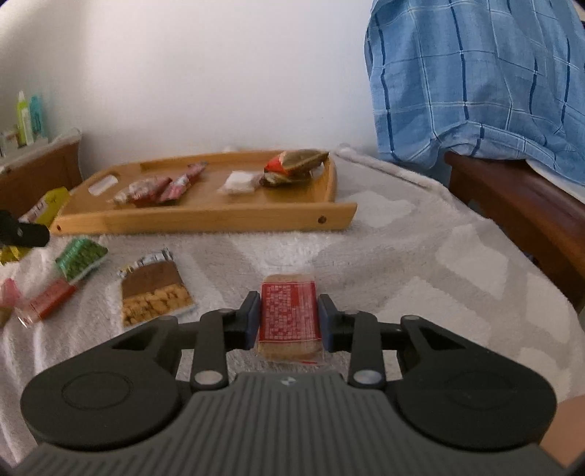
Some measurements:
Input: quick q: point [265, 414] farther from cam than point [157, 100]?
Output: no
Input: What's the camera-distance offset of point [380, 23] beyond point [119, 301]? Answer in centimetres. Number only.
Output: 26.5
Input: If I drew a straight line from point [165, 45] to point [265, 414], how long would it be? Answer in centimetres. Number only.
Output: 75.2
